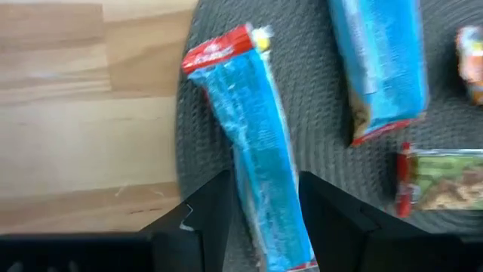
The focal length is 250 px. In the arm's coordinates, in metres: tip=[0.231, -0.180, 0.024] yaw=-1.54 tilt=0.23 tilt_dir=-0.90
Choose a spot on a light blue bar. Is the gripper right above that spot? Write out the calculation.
Light blue bar: at (253, 151)
Spot straight below the gripper: (264, 178)
Offset right in the picture ≈ -0.005 m
Offset up in the picture ≈ 0.013 m
Picture right, in the arm's axes = (cos(yaw), sin(yaw)) = (cos(-1.54), sin(-1.54)) = (0.031, -1.000)
Picture up, in the arm's axes = (-sin(yaw), cos(yaw)) = (1.000, 0.031)
Move = offset right · picture right + offset up · picture up = -0.005 · (0.031, -1.000) + 0.013 · (1.000, 0.031) = (0.013, 0.005) m
Target = tip + move = (0.231, -0.180) + (0.013, 0.005) = (0.244, -0.175) m
Length of the move = √(0.013² + 0.005²) = 0.014 m
Lined up (within 0.02 m)? 0.014 < 0.02, so yes
